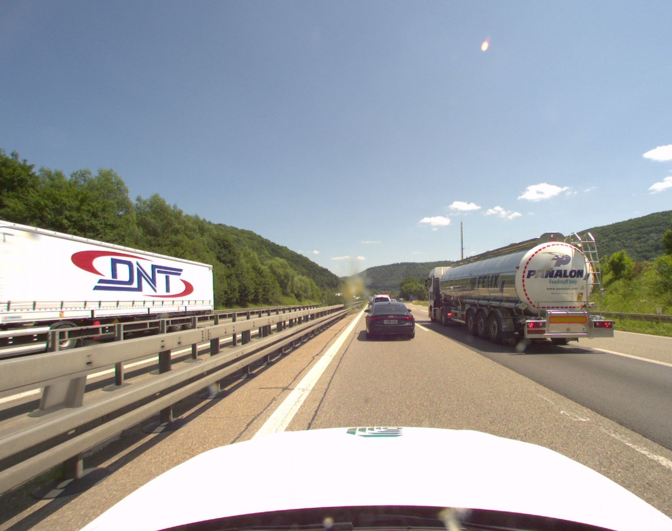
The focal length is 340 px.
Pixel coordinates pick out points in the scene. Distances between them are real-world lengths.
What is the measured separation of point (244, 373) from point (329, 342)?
5225mm

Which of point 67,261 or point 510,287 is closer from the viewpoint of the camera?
point 510,287

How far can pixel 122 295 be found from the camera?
15621 mm

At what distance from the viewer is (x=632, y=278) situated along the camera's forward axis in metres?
21.8

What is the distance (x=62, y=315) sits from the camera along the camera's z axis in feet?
41.7

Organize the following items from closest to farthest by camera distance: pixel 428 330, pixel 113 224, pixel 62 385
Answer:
pixel 62 385 < pixel 428 330 < pixel 113 224

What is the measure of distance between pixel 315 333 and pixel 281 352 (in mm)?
5301

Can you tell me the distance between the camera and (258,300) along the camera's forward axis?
7400 centimetres

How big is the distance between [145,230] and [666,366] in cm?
5489

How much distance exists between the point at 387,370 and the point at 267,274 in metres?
75.2

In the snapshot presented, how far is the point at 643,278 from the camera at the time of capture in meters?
20.8

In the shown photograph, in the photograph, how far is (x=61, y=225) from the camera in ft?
97.7

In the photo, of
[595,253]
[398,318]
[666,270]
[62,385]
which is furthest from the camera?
[666,270]

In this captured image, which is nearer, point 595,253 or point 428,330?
point 595,253

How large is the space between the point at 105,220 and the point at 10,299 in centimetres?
2451

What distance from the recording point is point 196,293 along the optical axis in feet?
71.7

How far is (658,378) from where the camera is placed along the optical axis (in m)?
5.51

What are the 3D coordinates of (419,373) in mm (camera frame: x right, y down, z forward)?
(1711, 2149, 6652)

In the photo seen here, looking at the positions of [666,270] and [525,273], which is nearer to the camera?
[525,273]

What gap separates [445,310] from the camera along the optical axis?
1794 centimetres

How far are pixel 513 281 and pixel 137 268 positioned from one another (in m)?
15.9

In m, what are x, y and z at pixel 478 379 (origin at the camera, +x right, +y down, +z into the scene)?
(2.68, 2.09, 6.02)

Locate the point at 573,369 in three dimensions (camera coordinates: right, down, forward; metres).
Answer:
(4.93, 2.12, 6.49)
